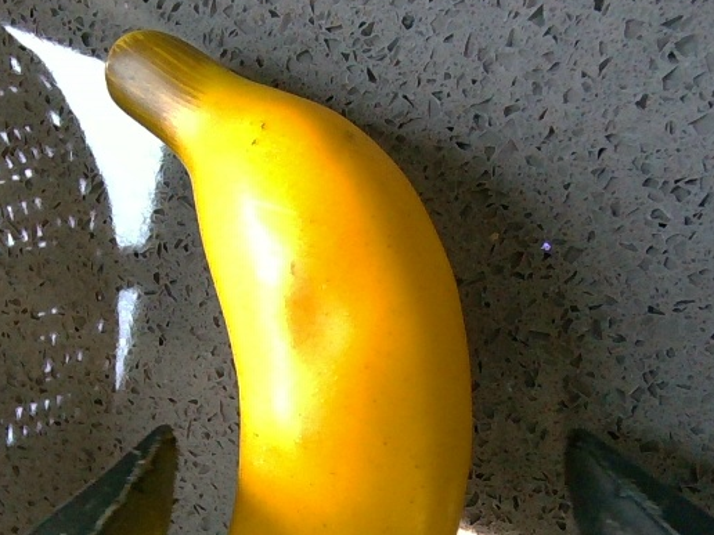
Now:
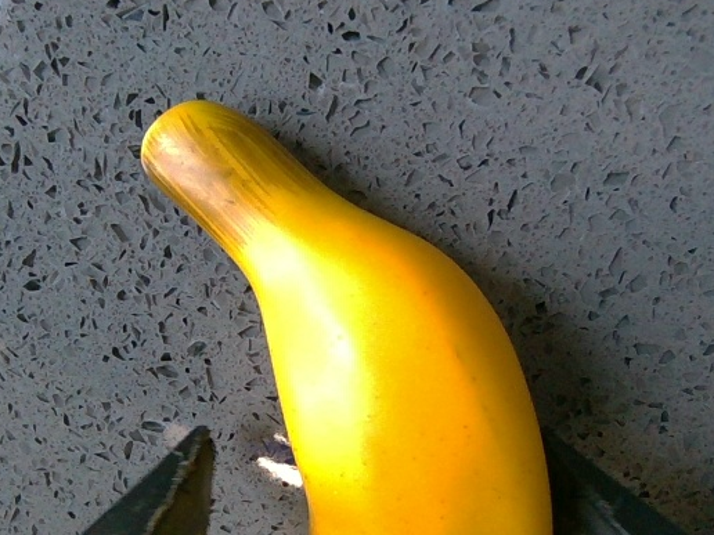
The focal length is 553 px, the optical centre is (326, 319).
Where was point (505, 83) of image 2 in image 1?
out of view
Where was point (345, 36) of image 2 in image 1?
out of view
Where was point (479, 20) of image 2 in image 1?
out of view
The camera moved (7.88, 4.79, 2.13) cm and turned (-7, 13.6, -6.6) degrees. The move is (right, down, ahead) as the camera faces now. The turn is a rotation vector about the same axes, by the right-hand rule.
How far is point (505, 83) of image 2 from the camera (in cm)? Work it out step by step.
In image 1: out of view, so can't triangulate
Depth ~ 8.6 cm
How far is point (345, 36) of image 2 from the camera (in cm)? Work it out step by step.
In image 1: out of view, so can't triangulate
Depth ~ 8.6 cm
